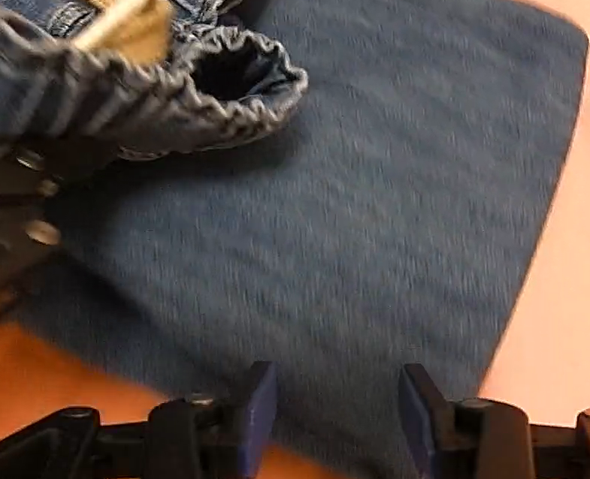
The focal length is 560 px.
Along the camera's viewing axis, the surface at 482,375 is 173 millimeters out.
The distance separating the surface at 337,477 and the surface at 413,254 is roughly 79 millimeters.
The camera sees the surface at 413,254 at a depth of 186 millimeters.
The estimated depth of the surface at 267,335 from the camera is 173 millimeters.
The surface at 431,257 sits 186 millimeters from the camera.
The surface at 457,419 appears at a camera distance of 92 millimeters.
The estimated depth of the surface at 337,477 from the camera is 170 millimeters.
